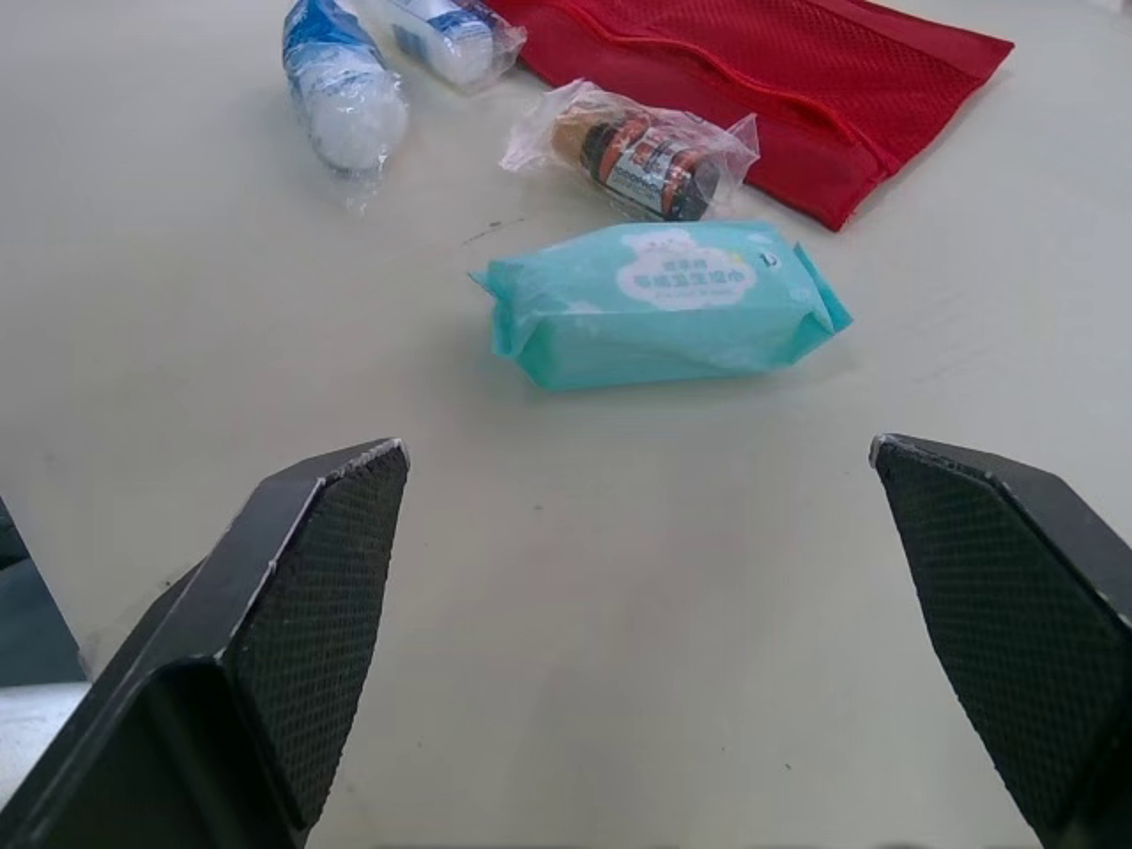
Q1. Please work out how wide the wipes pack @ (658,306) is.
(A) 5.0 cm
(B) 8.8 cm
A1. A

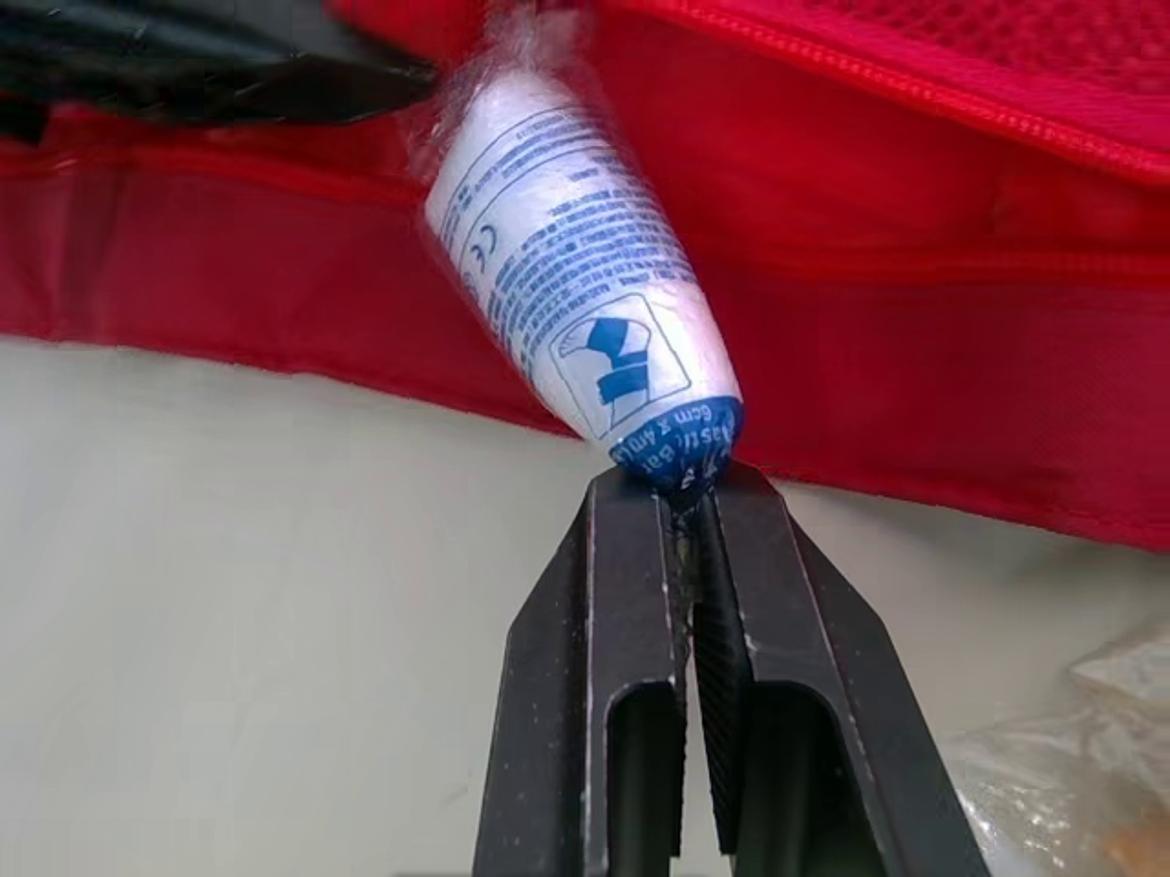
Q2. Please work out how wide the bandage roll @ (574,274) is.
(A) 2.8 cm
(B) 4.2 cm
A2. A

